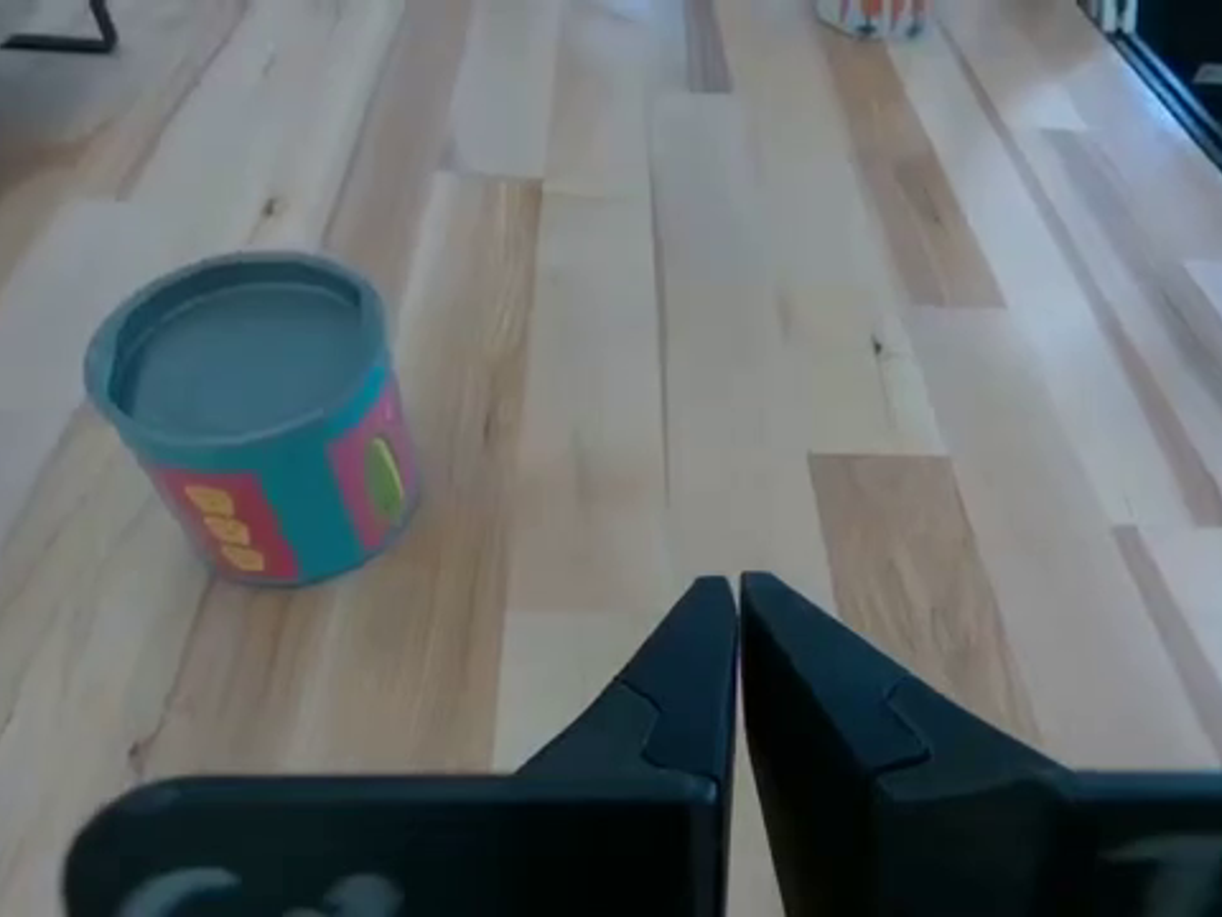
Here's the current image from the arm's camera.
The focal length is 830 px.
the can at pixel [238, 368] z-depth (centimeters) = 17.7
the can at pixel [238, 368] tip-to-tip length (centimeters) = 7.9
